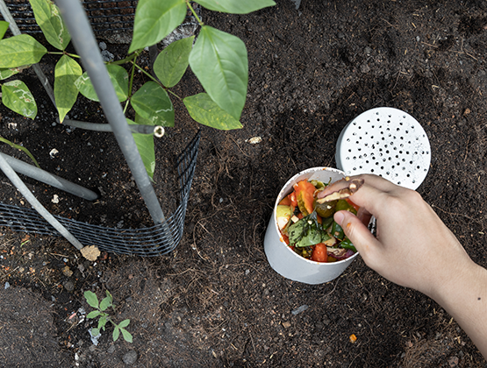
Distance of the perforated lid near x=385, y=147 relative to the white cylindrical container near x=287, y=254 (inches)?
Answer:
8.8 in
Can you estimate how wide the white cylindrical container near x=287, y=254 actually is (inches)?
Answer:
4.3 in
Does a 2.4 in opening suffice to grasp the perforated lid near x=385, y=147 across its width? Reply YES or NO.
Answer:
NO
Give me the longest visible dimension of the small green sprout near x=105, y=315. Report lengths in inches.
Answer:
3.1 in
i need the depth for the small green sprout near x=105, y=315
Report lengths in inches.
Answer:
22.9 in
Depth estimate for the white cylindrical container near x=287, y=254, please. Report lengths in inches.
Answer:
21.4 in
